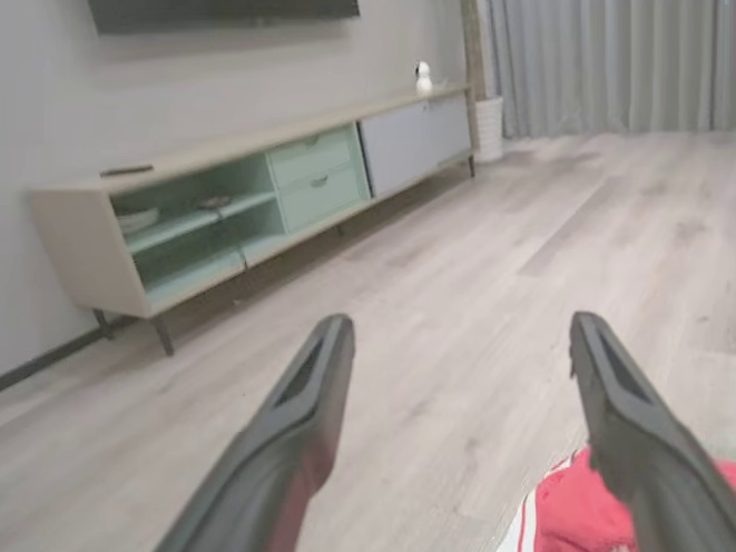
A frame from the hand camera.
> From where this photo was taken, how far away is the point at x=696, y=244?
It's 1632 mm away.
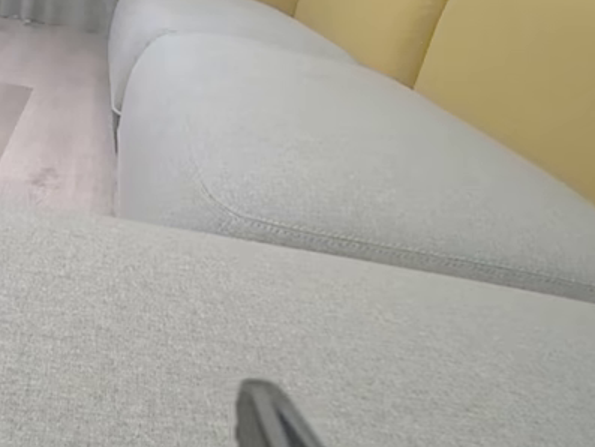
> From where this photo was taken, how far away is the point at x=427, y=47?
It's 1839 mm away.
